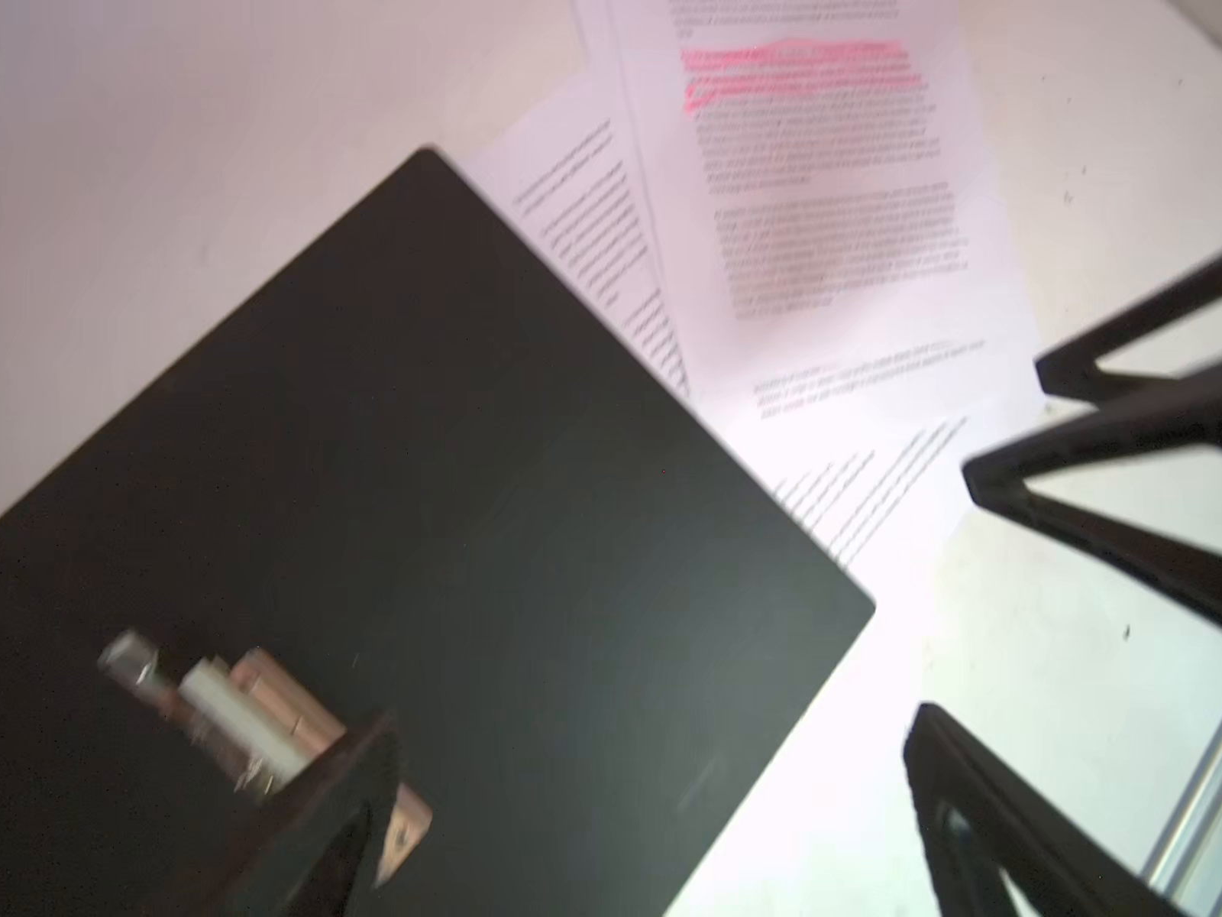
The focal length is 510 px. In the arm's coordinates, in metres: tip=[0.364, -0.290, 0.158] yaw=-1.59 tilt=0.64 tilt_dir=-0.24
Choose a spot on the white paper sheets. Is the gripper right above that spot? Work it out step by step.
White paper sheets: at (821, 238)
Where the gripper would land: (586, 621)
Gap right in the picture ≈ 0.123 m
Gap up in the picture ≈ 0.184 m
Picture right, in the arm's axes = (cos(yaw), sin(yaw)) = (cos(-1.59), sin(-1.59)) = (-0.019, -1.000)
Picture up, in the arm's axes = (-sin(yaw), cos(yaw)) = (1.000, -0.019)
Move = gap right * picture right + gap up * picture up = 0.123 * (-0.019, -1.000) + 0.184 * (1.000, -0.019) = (0.182, -0.126) m
New position = tip + move = (0.364, -0.290) + (0.182, -0.126) = (0.546, -0.416) m
Distance to move = sqrt(0.182^2 + (-0.126)^2) = 0.221 m
Lined up (within 0.02 m)? 0.221 >= 0.02, so no
